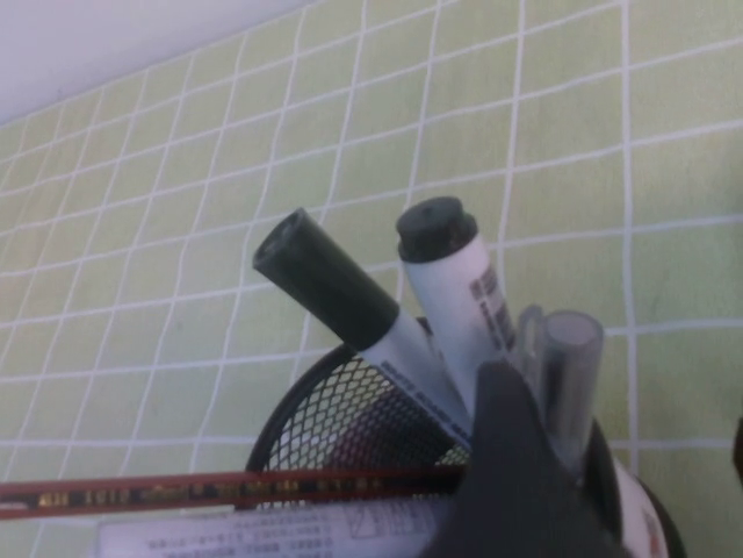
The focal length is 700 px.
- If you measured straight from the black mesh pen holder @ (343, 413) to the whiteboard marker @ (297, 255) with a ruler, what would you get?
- approximately 56 mm
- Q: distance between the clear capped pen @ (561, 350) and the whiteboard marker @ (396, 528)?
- approximately 76 mm
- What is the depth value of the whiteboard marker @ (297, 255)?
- approximately 138 mm
